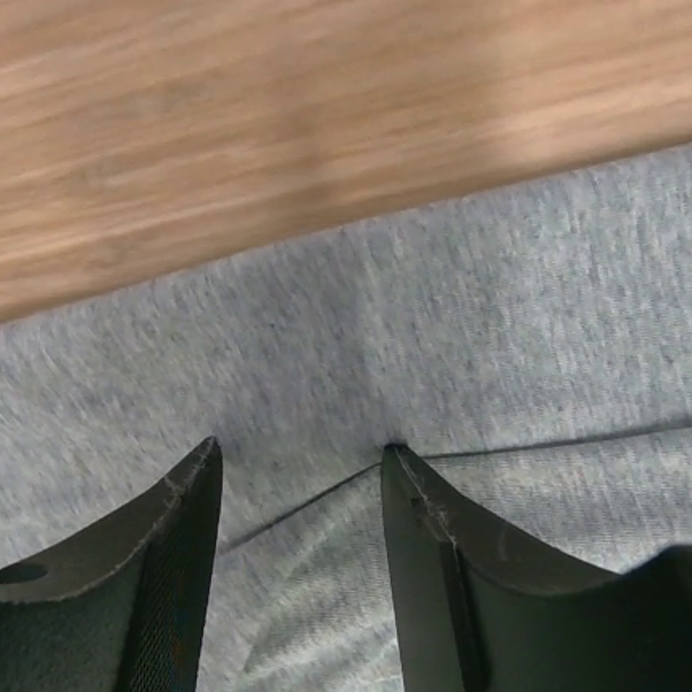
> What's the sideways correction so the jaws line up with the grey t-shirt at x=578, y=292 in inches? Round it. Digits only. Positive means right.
2
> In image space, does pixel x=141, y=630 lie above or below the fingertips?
below
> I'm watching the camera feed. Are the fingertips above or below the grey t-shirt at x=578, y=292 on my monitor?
below
